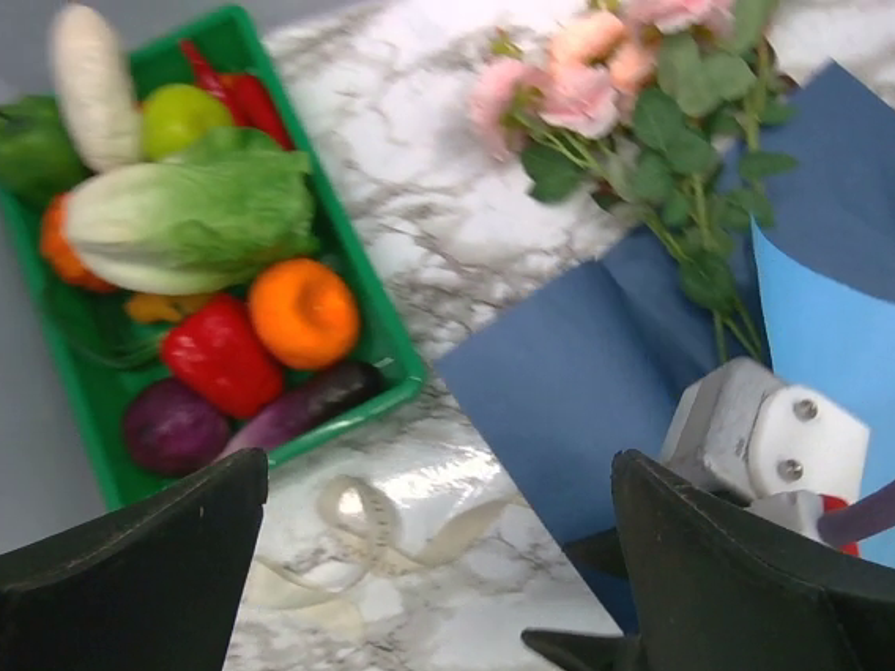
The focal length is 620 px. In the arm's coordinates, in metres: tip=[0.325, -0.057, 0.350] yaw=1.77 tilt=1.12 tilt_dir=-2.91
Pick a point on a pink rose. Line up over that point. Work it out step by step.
Pink rose: at (582, 98)
Spot straight below the gripper: (491, 515)
Gap right in the picture: about 0.077 m
Gap up in the picture: about 0.307 m
Picture right, in the arm's axes = (cos(yaw), sin(yaw)) = (cos(1.77), sin(1.77)) = (-0.198, 0.980)
Picture up, in the arm's axes = (-sin(yaw), cos(yaw)) = (-0.980, -0.198)
Move = gap right * picture right + gap up * picture up = 0.077 * (-0.198, 0.980) + 0.307 * (-0.980, -0.198) = (-0.316, 0.015) m
Goal = tip + move = (0.325, -0.057) + (-0.316, 0.015) = (0.009, -0.042) m
Length of the move = sqrt((-0.316)^2 + 0.015^2) = 0.316 m
Lined up before the move (within 0.02 m)? 0.316 >= 0.02, so no
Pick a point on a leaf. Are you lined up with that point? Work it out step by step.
Leaf: at (659, 118)
Spot straight below the gripper: (491, 515)
Gap right in the picture: about 0.131 m
Gap up in the picture: about 0.280 m
Picture right, in the arm's axes = (cos(yaw), sin(yaw)) = (cos(1.77), sin(1.77)) = (-0.198, 0.980)
Picture up, in the arm's axes = (-sin(yaw), cos(yaw)) = (-0.980, -0.198)
Move = gap right * picture right + gap up * picture up = 0.131 * (-0.198, 0.980) + 0.280 * (-0.980, -0.198) = (-0.300, 0.073) m
Goal = tip + move = (0.325, -0.057) + (-0.300, 0.073) = (0.025, 0.016) m
Length of the move = sqrt((-0.300)^2 + 0.073^2) = 0.309 m
Lined up (within 0.02 m)? 0.309 >= 0.02, so no
